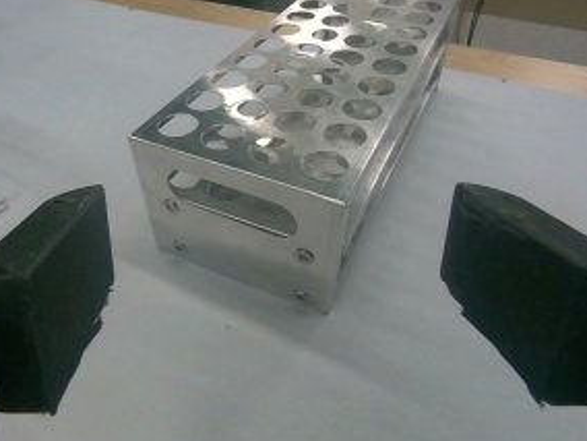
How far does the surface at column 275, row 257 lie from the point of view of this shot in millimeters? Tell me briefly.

About 205 mm.

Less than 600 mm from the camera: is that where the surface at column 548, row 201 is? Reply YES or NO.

YES

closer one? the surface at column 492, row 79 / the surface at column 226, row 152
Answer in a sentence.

That would be the surface at column 226, row 152.

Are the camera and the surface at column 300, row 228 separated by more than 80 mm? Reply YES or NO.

YES

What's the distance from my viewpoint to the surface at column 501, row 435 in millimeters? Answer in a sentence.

It's about 183 mm away.

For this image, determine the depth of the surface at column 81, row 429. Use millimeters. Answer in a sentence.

The surface at column 81, row 429 sits about 173 mm away.

